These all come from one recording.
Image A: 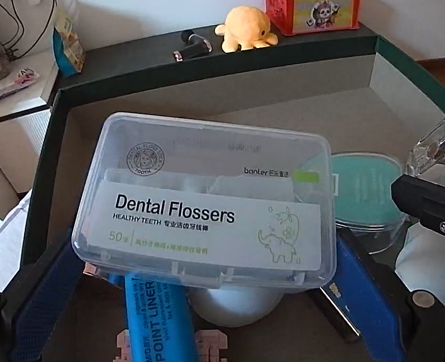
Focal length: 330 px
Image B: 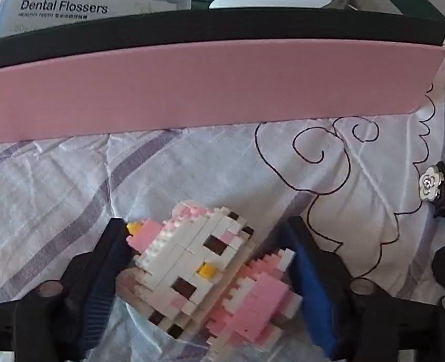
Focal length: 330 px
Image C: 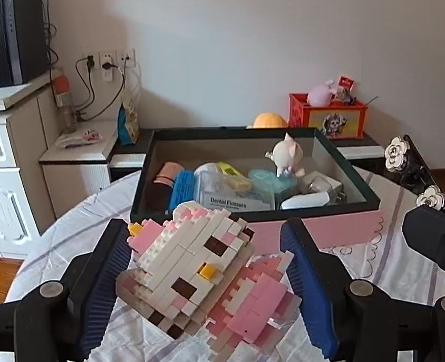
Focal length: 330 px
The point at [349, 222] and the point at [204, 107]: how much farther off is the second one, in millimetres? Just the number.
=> 1157
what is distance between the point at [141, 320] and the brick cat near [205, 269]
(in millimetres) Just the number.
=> 216
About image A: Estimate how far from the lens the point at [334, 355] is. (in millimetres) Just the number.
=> 139
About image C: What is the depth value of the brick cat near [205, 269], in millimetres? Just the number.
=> 93
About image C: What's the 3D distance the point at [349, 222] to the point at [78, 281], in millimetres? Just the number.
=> 324
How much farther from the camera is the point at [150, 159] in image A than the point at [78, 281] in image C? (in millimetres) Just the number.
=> 28
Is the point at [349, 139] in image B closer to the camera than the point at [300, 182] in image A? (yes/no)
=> no
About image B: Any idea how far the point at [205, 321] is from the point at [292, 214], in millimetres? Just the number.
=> 54
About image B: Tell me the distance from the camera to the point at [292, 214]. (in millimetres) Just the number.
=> 125
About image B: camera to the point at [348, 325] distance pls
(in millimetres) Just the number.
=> 75
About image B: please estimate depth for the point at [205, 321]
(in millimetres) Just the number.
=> 93
